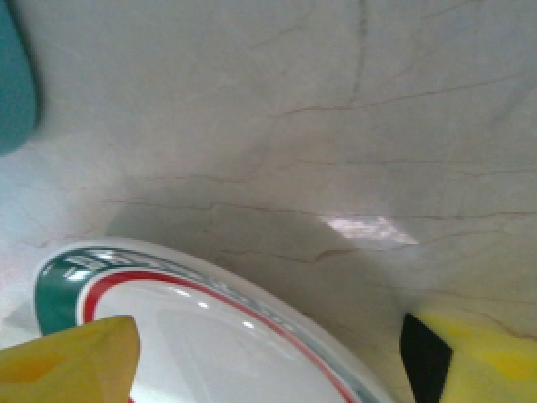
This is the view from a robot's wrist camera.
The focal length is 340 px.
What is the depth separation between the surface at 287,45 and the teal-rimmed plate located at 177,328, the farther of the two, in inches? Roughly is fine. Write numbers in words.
Three inches

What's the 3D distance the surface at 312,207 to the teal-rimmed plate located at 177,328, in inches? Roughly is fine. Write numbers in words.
Three inches

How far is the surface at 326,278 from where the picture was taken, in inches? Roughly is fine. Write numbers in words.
Four inches

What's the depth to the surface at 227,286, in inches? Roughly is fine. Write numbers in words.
Four inches

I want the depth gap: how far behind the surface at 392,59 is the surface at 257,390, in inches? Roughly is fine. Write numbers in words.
Three inches

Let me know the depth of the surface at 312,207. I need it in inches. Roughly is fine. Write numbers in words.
Three inches

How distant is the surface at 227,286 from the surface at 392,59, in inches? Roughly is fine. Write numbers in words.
Three inches

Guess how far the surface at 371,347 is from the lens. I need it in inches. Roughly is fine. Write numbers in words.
Four inches

